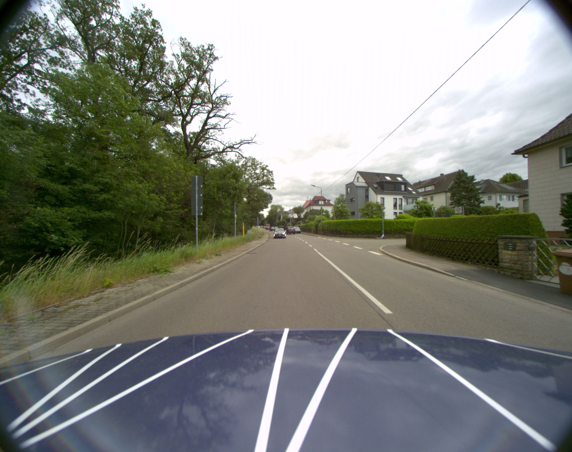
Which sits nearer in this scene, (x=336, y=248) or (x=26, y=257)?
(x=26, y=257)

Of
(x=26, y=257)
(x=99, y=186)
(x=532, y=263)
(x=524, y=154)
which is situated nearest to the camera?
(x=532, y=263)

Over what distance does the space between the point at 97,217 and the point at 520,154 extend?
85.4 ft

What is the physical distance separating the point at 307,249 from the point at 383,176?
130 ft

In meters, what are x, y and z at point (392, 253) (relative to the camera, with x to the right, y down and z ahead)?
(5.80, 1.36, 11.03)

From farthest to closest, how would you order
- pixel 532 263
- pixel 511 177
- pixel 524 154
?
pixel 511 177
pixel 524 154
pixel 532 263

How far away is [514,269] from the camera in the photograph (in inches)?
217

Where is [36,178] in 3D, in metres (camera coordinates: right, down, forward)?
(-9.91, -1.95, 7.95)

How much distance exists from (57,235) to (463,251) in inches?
660

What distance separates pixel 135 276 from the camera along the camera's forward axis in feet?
19.7

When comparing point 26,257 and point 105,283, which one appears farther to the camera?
point 26,257

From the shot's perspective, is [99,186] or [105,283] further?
[99,186]

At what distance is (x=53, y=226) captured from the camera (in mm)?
8048

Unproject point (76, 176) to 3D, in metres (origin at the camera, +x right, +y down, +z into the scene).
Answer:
(-10.19, -2.51, 9.74)

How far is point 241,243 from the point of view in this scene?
646 inches

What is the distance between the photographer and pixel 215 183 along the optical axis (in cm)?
2039

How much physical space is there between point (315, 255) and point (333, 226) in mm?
18939

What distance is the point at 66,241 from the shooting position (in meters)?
8.83

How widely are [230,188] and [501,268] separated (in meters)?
19.2

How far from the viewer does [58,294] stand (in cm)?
422

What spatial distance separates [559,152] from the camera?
473 inches

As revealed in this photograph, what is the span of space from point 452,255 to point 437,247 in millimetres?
1404

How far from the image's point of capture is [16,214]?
7.22m
